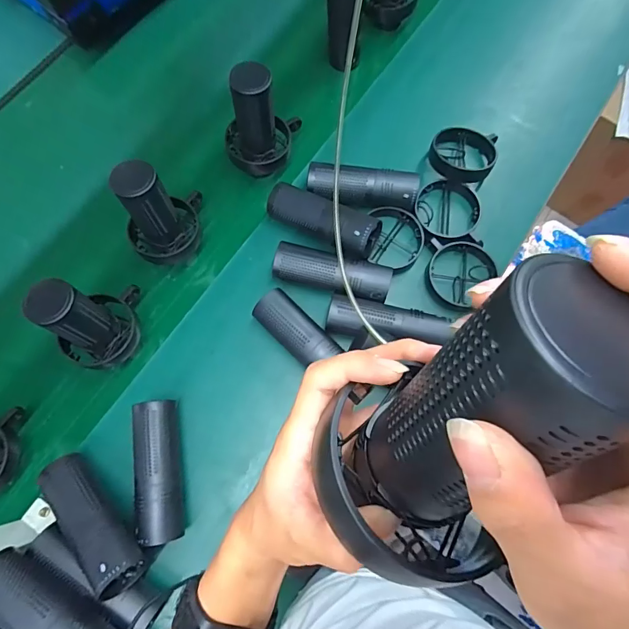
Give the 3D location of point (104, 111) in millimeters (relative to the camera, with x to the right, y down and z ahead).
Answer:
(-419, -405, 823)

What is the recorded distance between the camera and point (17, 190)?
797 millimetres

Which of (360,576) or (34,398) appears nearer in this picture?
(360,576)

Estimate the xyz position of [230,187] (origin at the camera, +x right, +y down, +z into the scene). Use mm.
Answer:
(-137, -208, 674)

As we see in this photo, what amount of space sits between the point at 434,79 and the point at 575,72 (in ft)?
0.814

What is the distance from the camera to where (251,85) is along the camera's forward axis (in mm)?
529

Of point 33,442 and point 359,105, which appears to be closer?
point 33,442

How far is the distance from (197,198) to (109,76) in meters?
0.418

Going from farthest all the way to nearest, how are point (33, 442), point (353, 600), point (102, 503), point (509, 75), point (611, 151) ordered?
point (611, 151) → point (509, 75) → point (33, 442) → point (102, 503) → point (353, 600)

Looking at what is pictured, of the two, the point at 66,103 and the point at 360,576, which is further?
the point at 66,103

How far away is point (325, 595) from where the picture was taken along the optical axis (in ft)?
1.423

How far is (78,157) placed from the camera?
83.4cm

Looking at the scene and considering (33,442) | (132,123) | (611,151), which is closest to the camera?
(33,442)

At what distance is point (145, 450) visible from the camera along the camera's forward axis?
19.60 inches

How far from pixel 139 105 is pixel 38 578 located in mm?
822

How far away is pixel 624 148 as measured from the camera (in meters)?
1.183

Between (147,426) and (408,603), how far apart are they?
1.124 ft

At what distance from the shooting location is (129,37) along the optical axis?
0.797 meters

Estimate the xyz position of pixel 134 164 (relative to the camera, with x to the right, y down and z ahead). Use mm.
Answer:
(-211, -175, 482)

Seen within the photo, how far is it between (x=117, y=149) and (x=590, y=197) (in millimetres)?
1391

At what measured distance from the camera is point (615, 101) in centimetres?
117.0

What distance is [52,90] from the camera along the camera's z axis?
76.5cm

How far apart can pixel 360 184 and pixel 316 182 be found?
65mm
